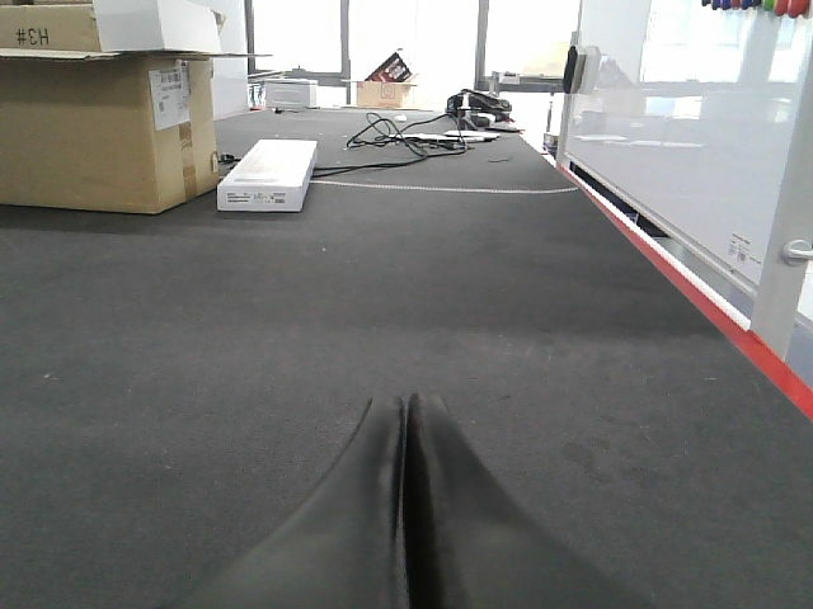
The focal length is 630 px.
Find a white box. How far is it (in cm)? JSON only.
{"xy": [269, 180], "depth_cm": 108.4}
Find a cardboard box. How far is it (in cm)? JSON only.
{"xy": [111, 133], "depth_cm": 97.4}
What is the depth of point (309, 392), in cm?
50.2
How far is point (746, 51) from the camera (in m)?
0.712
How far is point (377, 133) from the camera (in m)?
2.165
